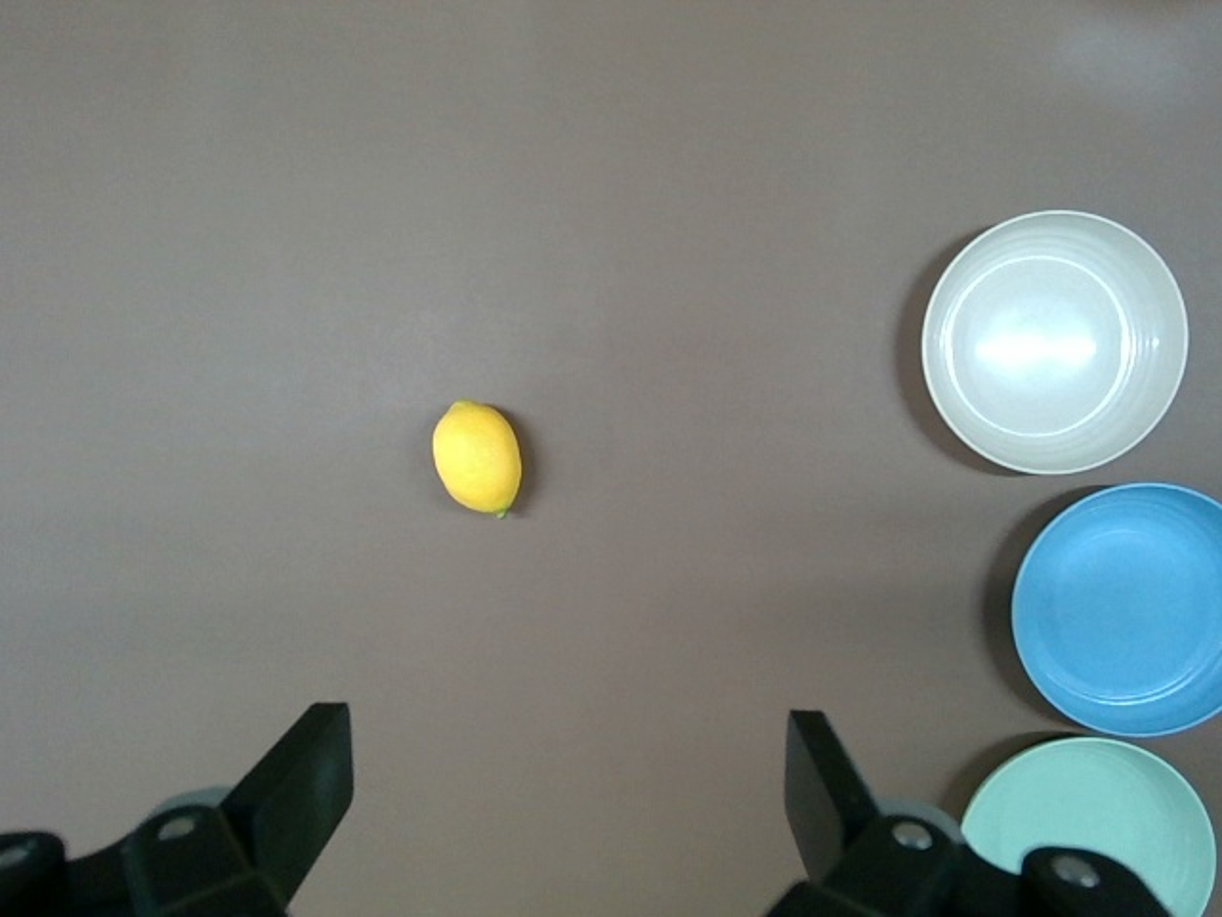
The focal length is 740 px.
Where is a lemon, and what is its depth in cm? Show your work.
Pixel: (478, 457)
Edges: (477, 404), (477, 511)
Apparent size = 511 - 404 = 107 px
True size: about 8.0 cm
Depth = focal length * true size / apparent size = 740 * 8.0 / 107 = 55.3 cm
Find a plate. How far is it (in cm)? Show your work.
Pixel: (1117, 587)
Edges: (1116, 488), (1116, 734)
Apparent size = 734 - 488 = 246 px
True size: about 19.4 cm
Depth = focal length * true size / apparent size = 740 * 19.4 / 246 = 58.4 cm
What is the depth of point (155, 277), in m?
0.596
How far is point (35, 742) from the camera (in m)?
0.622
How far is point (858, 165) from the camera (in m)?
0.575
